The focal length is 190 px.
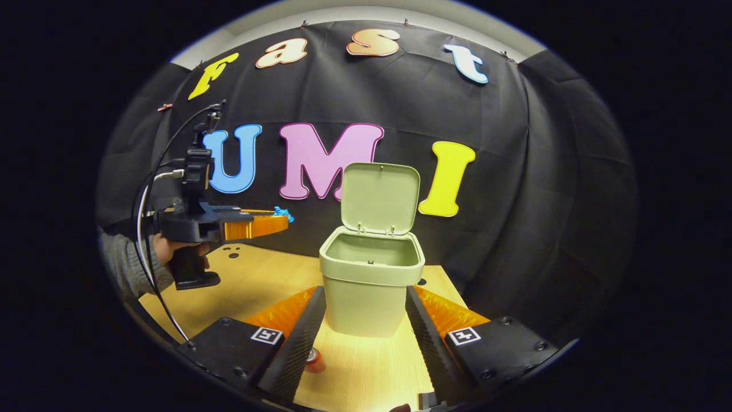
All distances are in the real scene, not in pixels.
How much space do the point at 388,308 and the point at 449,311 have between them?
0.879ft

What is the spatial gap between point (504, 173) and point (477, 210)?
0.667 feet

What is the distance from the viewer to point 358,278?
0.304 m

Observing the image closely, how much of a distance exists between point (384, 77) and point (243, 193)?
723mm

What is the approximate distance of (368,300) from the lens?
318 mm

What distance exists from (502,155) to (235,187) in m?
1.049

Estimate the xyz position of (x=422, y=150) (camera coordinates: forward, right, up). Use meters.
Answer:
(0.544, 0.179, 0.224)

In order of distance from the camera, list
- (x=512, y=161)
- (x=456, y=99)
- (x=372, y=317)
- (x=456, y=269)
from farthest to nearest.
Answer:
(x=456, y=269) → (x=512, y=161) → (x=456, y=99) → (x=372, y=317)

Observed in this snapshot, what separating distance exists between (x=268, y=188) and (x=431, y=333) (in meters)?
0.698

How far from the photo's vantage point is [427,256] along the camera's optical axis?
2.471 ft

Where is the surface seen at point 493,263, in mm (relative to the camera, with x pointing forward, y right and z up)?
(638, 559, -260)

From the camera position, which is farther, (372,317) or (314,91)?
(314,91)

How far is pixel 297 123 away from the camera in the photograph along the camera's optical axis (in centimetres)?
51.6

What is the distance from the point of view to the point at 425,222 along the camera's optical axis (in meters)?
0.661

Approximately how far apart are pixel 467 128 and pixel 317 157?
0.529 m

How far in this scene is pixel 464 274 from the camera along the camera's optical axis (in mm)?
747

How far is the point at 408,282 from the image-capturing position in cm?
29.7

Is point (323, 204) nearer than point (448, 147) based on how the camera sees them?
No

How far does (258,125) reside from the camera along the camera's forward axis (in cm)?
50.9

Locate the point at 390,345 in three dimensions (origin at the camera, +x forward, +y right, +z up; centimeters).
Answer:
(34.0, 5.9, -38.5)

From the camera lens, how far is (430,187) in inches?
23.31

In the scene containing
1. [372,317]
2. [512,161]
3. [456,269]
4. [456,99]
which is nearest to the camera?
[372,317]

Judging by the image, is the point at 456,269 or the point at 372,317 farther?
the point at 456,269
